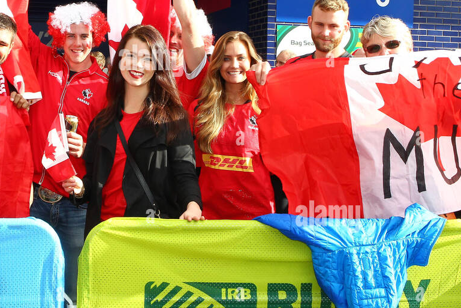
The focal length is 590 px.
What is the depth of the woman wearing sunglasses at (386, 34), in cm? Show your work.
Opposite edges: (360, 38), (412, 38)
True size ≈ 31.8 cm
Size in the image = 412 − 360 = 52 px
Depth = focal length × true size ÷ size in the image = 590 × 31.8 ÷ 52 = 360.8 cm
